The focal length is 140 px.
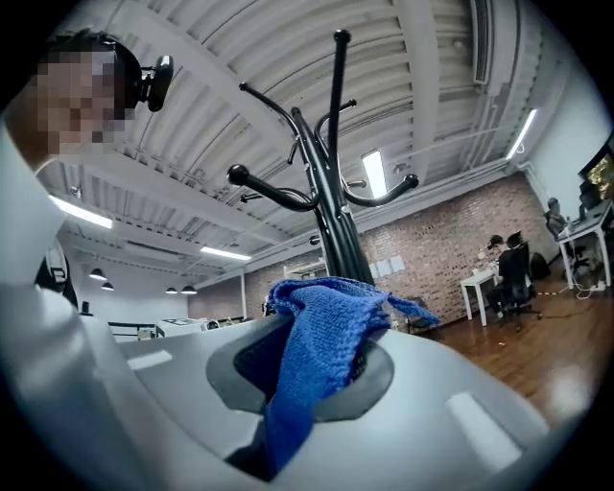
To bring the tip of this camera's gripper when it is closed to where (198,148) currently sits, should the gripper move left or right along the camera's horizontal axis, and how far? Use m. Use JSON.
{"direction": "left", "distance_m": 1.338}

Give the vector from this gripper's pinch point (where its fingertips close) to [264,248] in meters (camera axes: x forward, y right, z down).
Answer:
(4.388, -1.271, 0.133)

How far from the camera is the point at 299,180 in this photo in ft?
7.596

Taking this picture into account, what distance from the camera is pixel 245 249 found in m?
4.376

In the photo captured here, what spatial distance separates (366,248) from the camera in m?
3.089

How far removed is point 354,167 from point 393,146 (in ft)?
2.372

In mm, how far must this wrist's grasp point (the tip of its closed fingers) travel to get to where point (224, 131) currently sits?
2040

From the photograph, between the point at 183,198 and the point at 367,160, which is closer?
the point at 367,160

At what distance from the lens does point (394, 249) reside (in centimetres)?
276.5

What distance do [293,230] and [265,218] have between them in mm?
985

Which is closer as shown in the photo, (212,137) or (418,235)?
(212,137)

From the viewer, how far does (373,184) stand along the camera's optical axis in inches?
68.05

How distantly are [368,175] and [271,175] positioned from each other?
140.1cm

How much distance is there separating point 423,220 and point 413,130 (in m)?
1.820

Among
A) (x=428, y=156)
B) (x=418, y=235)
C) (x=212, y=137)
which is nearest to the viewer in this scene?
(x=212, y=137)

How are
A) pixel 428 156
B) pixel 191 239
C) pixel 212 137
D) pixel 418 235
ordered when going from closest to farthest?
pixel 212 137 → pixel 428 156 → pixel 418 235 → pixel 191 239

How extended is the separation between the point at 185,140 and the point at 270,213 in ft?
6.571

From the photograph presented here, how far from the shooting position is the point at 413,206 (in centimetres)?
271.6

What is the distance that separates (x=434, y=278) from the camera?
2233 mm

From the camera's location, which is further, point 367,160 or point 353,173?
point 353,173

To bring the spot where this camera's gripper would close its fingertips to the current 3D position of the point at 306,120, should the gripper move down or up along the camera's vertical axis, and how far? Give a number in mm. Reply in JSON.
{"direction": "up", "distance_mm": 1483}

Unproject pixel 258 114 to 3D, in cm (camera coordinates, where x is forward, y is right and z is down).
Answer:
(107.3, -43.6, -121.2)

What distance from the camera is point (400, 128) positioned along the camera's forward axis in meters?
1.526

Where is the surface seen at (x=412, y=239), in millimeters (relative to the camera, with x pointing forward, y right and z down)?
(2624, 2226, -77)

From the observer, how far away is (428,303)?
7.145 ft

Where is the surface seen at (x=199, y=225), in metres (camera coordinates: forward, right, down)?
(2.834, -2.367, -0.384)

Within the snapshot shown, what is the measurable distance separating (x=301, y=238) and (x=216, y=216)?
1.917 meters
